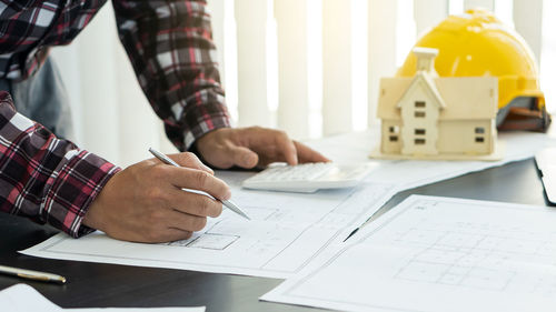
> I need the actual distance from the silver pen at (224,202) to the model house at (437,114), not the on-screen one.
52.9 cm
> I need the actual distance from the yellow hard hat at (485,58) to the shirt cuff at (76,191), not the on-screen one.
84.9 cm
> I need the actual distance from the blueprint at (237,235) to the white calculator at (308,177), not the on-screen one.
24.9 cm
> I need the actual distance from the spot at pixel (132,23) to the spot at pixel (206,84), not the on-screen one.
17.0 cm
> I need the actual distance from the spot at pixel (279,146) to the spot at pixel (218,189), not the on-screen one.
38.2 cm
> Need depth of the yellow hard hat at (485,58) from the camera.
175.1 cm
